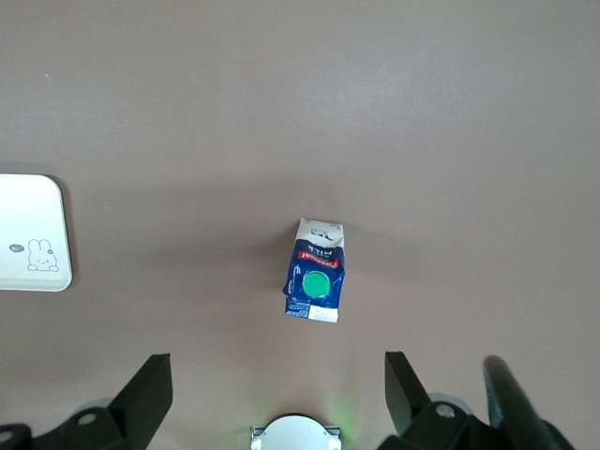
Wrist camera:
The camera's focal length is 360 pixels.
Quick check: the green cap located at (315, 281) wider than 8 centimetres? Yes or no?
no
